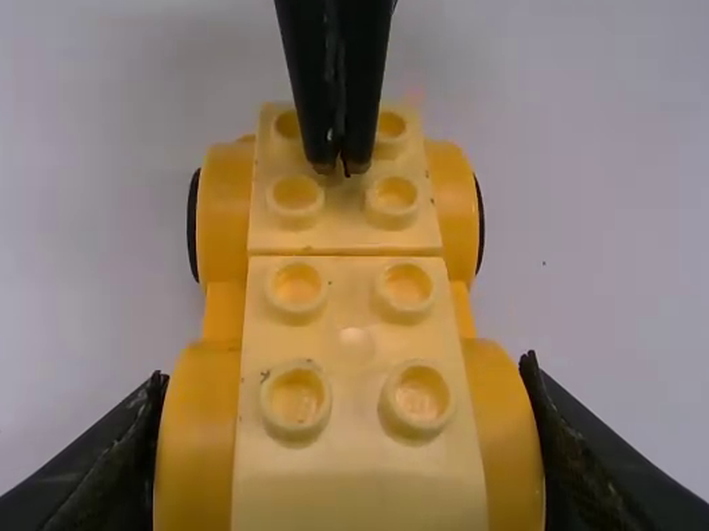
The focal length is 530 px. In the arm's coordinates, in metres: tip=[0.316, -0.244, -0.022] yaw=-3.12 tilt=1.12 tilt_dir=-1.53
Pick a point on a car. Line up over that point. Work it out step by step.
Car: at (353, 331)
Spot straight below the gripper: (328, 404)
Error right in the picture ≈ 0.005 m
Error up in the picture ≈ 0.003 m
Picture right, in the arm's axes = (cos(yaw), sin(yaw)) = (cos(-3.12), sin(-3.12)) = (-1.000, -0.022)
Picture up, in the arm's axes = (-sin(yaw), cos(yaw)) = (0.022, -1.000)
Move = error right × picture right + error up × picture up = 0.005 × (-1.000, -0.022) + 0.003 × (0.022, -1.000) = (-0.005, -0.003) m
New position = tip + move = (0.316, -0.244) + (-0.005, -0.003) = (0.311, -0.247) m
Distance to move = √((-0.005)² + (-0.003)²) = 0.006 m
Lined up to begin with (within 0.02 m)? 0.006 < 0.02, so yes
